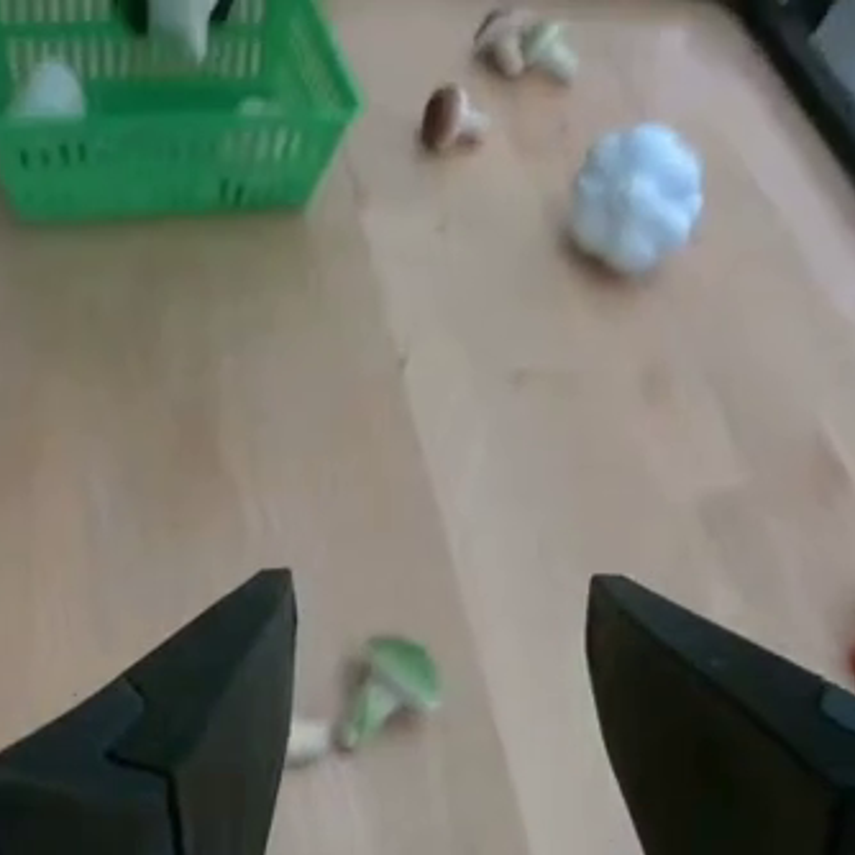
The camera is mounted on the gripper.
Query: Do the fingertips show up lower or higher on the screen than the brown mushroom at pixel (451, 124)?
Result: lower
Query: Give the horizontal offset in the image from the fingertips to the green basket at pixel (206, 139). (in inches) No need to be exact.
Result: 3 in left
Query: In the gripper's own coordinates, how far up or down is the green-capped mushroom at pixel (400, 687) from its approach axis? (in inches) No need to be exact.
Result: 4 in down
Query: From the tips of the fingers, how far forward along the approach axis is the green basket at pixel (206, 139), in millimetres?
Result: 251 mm
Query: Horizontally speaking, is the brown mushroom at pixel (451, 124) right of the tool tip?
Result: yes
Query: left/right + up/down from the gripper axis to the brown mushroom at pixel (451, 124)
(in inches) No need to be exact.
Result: 1 in right; 3 in up
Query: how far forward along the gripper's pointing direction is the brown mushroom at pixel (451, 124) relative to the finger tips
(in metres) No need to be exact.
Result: 0.35 m
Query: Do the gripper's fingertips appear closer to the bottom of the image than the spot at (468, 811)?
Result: no
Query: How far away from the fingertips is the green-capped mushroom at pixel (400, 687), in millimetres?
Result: 144 mm
